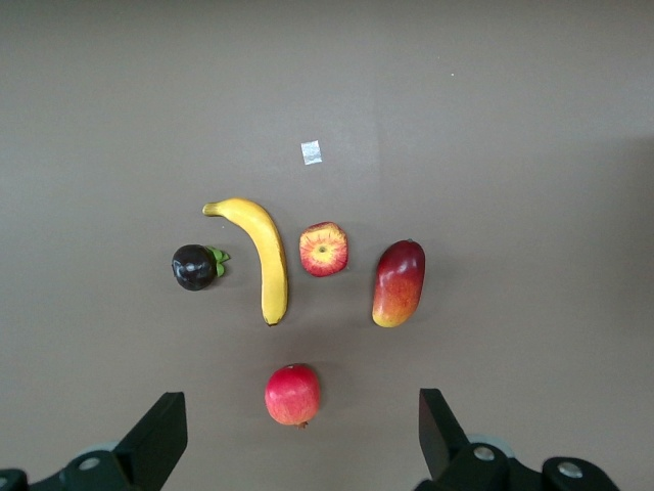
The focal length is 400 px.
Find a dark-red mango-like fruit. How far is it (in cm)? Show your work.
Position in the image: (401, 268)
Edges: (394, 327), (404, 240)
Size in the image = √((404 − 394)² + (327 − 240)²) = 88 px
Actual size ≈ 11.6 cm
Distance from the camera = focal length × actual size ÷ size in the image = 400 × 11.6 ÷ 88 = 52.7 cm
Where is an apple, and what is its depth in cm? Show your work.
Position in the image: (323, 240)
Edges: (320, 222), (326, 275)
Size in the image = √((326 − 320)² + (275 − 222)²) = 53 px
Actual size ≈ 6.9 cm
Distance from the camera = focal length × actual size ÷ size in the image = 400 × 6.9 ÷ 53 = 52.1 cm
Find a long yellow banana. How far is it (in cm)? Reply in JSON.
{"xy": [241, 212], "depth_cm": 52.6}
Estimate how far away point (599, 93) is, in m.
0.530
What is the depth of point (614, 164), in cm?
54.2
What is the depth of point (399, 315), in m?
0.522
